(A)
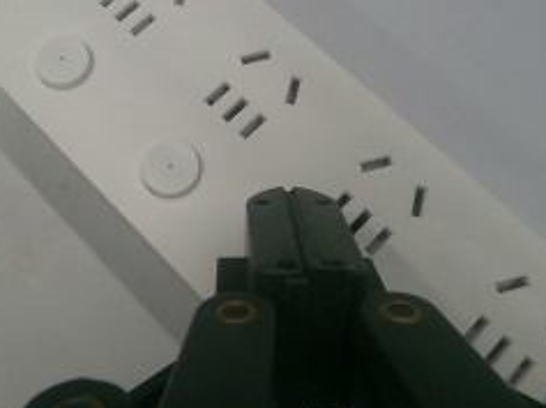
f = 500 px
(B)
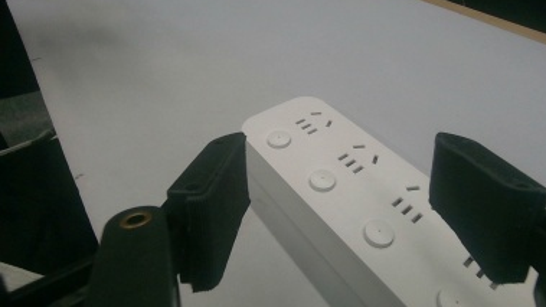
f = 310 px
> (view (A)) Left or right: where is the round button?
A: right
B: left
B
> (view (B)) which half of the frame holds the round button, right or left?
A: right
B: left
A
